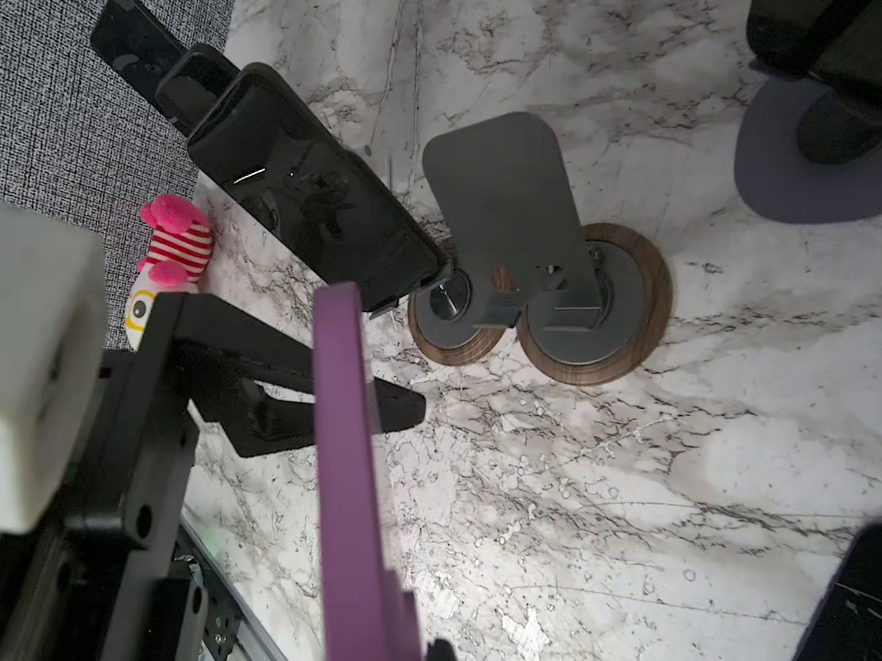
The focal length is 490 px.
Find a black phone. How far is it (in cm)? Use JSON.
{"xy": [264, 147], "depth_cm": 25.0}
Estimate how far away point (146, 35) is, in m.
0.416
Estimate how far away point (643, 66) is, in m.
0.292
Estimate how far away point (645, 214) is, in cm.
28.6
